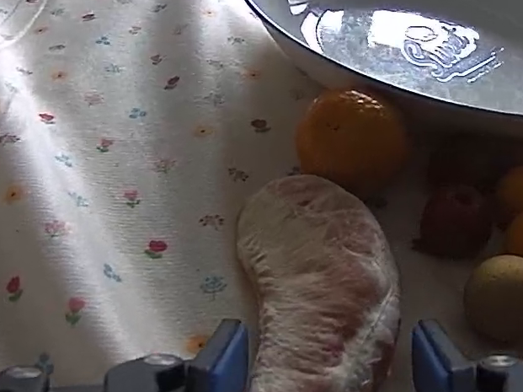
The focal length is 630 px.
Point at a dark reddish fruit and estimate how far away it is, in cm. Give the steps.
Position in the image: (456, 220)
Edges: (447, 257), (467, 185)
Apparent size = √((467 - 447)² + (257 - 185)²) = 75 px
True size ≈ 2.5 cm
Distance = focal length · true size / apparent size = 630 · 2.5 / 75 = 21.0 cm
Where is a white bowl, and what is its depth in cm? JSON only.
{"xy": [469, 26], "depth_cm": 32.9}
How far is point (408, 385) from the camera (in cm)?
16.9
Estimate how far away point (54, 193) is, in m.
0.194
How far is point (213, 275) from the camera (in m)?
0.189
